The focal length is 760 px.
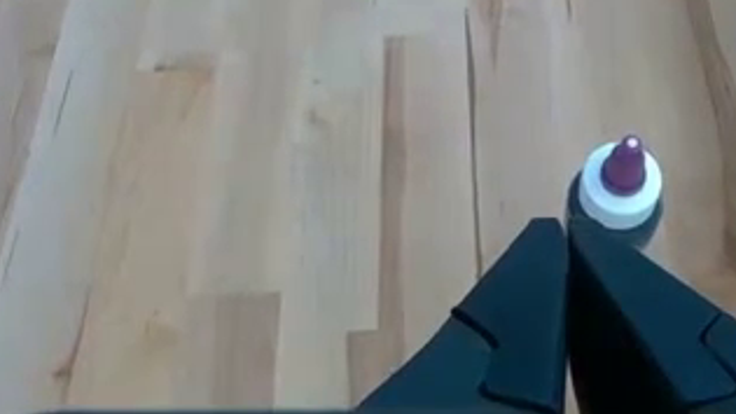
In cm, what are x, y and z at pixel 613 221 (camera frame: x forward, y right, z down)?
(24.9, 8.3, 0.5)

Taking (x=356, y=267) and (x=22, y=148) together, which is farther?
(x=22, y=148)

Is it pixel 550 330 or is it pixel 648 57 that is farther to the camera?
pixel 648 57

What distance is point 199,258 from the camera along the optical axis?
0.372 meters

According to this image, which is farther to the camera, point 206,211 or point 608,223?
point 206,211

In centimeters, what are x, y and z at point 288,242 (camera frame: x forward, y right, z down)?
(36.7, -3.5, 1.6)

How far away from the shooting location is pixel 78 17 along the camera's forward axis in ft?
1.451

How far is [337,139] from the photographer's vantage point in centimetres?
38.4

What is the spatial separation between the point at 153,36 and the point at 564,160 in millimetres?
232

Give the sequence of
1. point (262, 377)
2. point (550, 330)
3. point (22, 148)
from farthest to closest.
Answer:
1. point (22, 148)
2. point (262, 377)
3. point (550, 330)

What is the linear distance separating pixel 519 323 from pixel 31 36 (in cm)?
43.1

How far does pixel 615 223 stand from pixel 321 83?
197mm

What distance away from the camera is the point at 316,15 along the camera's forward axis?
1.367 feet

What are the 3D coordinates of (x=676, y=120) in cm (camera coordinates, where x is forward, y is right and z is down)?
(35.4, 15.2, -4.2)

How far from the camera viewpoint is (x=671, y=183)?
1.123 ft

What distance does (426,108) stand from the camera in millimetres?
382

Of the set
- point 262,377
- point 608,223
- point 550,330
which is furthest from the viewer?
point 262,377

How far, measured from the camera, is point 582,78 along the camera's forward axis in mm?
373

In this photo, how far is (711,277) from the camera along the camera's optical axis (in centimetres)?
32.2

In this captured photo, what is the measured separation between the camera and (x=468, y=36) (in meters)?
0.395

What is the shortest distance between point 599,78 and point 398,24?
11.1 cm

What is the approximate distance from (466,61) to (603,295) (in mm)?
322

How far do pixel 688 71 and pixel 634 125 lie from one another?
0.043m
